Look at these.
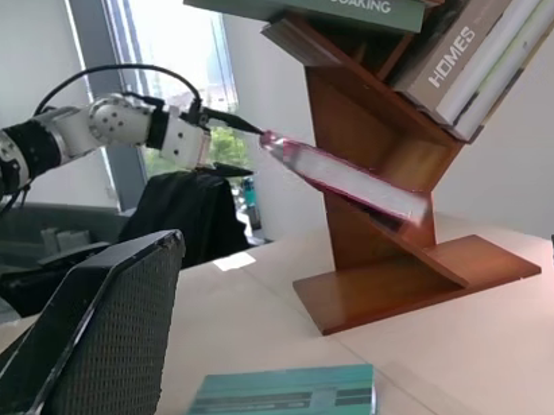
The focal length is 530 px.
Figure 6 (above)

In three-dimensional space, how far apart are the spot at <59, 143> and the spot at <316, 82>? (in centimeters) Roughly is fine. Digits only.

30

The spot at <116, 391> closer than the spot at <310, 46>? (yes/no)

yes

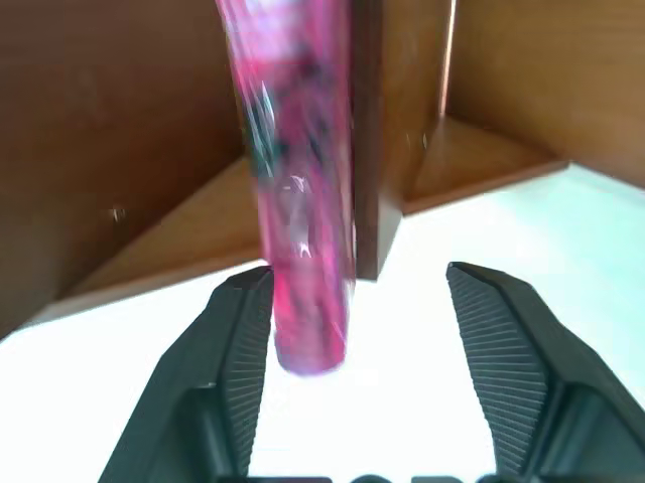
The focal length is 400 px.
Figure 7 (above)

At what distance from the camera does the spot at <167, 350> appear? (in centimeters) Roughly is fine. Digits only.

7

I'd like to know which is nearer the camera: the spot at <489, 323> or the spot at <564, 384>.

spot at <564, 384>

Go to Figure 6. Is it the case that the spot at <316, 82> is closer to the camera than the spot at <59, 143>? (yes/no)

no

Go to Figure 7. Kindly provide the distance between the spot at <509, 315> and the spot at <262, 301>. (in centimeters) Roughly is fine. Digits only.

5

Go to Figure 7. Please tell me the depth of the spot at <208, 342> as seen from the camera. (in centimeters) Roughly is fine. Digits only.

7

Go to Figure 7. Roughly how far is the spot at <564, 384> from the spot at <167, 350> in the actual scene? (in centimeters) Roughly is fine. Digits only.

7

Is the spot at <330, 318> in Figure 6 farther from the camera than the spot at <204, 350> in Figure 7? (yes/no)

yes

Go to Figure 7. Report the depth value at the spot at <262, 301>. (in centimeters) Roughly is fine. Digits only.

9

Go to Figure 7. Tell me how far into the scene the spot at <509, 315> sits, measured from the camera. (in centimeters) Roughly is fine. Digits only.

8

